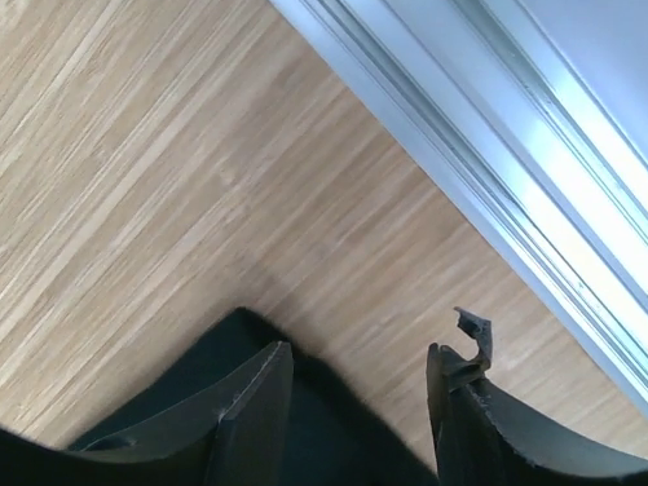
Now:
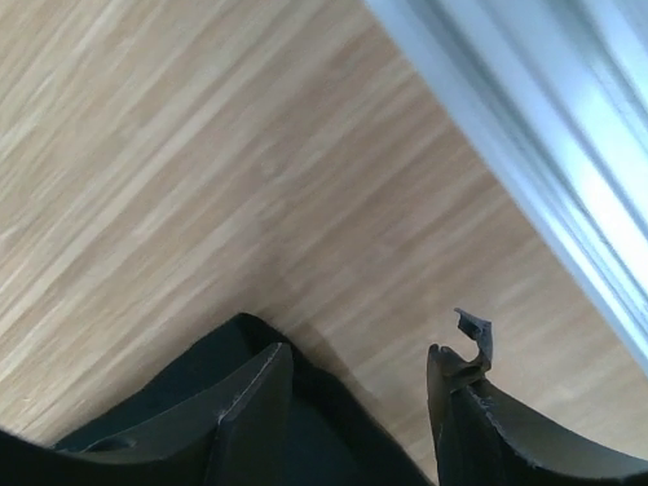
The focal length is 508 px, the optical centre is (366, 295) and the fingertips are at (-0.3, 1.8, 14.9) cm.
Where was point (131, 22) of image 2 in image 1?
[99, 60]
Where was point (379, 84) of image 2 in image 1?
[317, 99]
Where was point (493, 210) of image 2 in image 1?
[425, 200]
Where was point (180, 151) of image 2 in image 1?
[148, 169]
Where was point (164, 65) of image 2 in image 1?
[131, 94]
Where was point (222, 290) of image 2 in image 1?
[196, 289]
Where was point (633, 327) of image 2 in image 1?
[563, 298]
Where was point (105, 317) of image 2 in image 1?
[90, 322]
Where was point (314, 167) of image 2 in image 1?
[267, 174]
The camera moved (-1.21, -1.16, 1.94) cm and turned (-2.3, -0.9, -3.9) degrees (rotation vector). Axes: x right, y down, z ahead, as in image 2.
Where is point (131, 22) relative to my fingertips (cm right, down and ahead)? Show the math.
Match in image 1: (99, 60)
Lens distortion: small
With the camera's turn undone = (99, 60) rotated by (2.3, 0.9, 3.9) degrees = (121, 19)
Shift in x = 121 − 131 = -10 px
Pixels from centre = 121 − 366 = -245 px
Depth = (focal length × move right − pixels from centre × move ahead) / shift = (508 × (-1.21) − (-245) × 1.94) / (-10) = (-614.68 − (-475.3)) / (-10) = -139.38 / (-10) = 13.9 cm
Right of the camera = (x − centre x) × depth / focal length = (131 − 366) × 13.9 / 508 = -6.4 cm
Down from the camera = (y − centre y) × depth / focal length = (22 − 295) × 13.9 / 508 = -7.5 cm
Offset = (right, down, depth) − fingertips = (-6.4, -7.5, 13.9) − (-0.3, 1.8, 14.9) = (-6.1, -9.3, -1.0) cm
Would closing now pinch that exact spot? no
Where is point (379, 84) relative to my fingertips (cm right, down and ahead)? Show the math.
Match in image 1: (317, 99)
Lens distortion: small
With the camera's turn undone = (317, 99) rotated by (2.3, 0.9, 3.9) degrees = (339, 73)
Shift in x = 339 − 379 = -40 px
Pixels from centre = 339 − 366 = -27 px
Depth = (focal length × move right − pixels from centre × move ahead) / shift = (508 × (-1.21) − (-27) × 1.94) / (-40) = (-614.68 − (-52.38)) / (-40) = -562.3 / (-40) = 14.1 cm
Right of the camera = (x − centre x) × depth / focal length = (379 − 366) × 14.1 / 508 = 0.4 cm
Down from the camera = (y − centre y) × depth / focal length = (84 − 295) × 14.1 / 508 = -5.9 cm
Offset = (right, down, depth) − fingertips = (0.4, -5.9, 14.1) − (-0.3, 1.8, 14.9) = (0.7, -7.7, -0.8) cm
Would closing now pinch that exact spot? no
